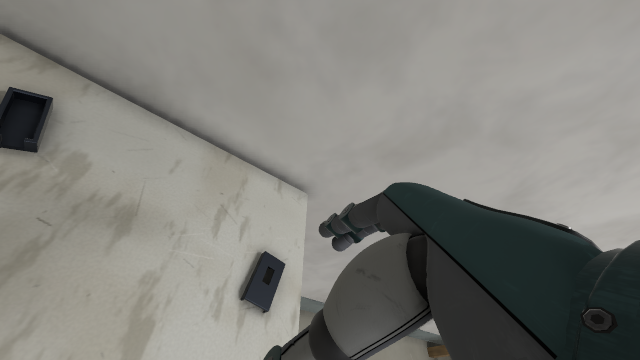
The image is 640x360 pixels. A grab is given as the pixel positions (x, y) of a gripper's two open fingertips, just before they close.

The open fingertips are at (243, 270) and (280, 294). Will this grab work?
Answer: Yes

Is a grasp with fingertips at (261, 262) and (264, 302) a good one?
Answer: No

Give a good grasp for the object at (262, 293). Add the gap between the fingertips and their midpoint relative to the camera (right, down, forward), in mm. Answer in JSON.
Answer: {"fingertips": [[245, 270], [280, 291]], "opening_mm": 66, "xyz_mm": [-88, 158, 382]}

